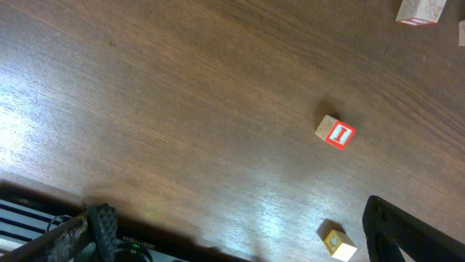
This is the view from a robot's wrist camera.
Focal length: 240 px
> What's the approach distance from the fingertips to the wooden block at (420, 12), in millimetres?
around 219 millimetres
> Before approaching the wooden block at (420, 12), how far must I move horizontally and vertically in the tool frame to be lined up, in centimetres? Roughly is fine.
right by 21 centimetres, then up by 8 centimetres
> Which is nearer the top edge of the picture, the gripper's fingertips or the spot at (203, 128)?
the spot at (203, 128)
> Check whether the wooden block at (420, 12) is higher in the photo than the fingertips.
yes
